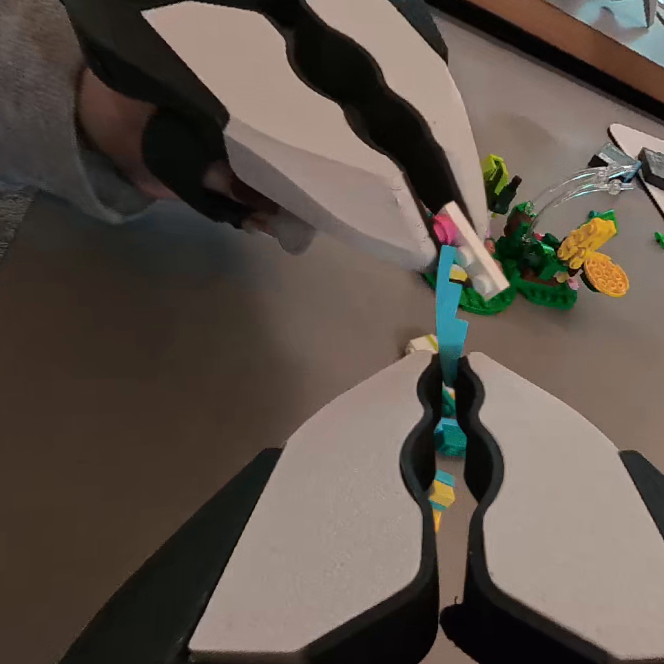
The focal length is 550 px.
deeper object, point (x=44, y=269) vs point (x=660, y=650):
Point (x=44, y=269)
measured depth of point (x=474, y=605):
2.7 in
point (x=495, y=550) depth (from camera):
2.8 in
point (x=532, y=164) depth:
17.2 in
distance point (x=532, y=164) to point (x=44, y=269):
13.7 in
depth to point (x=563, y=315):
12.6 in
